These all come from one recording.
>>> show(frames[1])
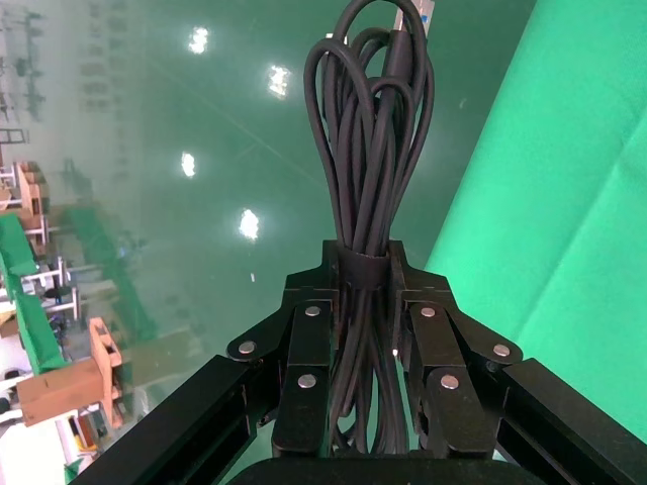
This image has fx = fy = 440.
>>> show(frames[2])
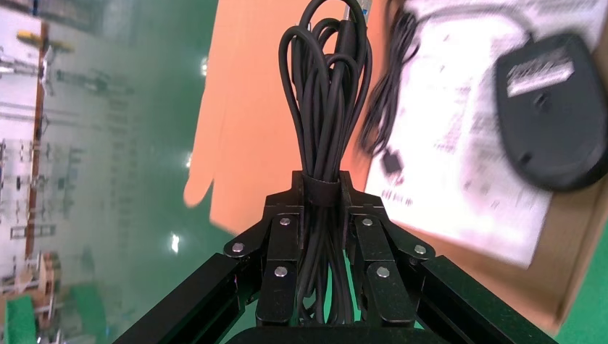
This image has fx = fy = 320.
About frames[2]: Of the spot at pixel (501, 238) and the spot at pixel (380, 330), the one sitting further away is the spot at pixel (501, 238).
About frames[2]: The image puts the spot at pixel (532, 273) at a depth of 21.5 cm.
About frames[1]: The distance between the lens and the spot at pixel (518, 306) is 40.9 cm.
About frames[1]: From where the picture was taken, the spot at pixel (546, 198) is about 37.1 cm away.
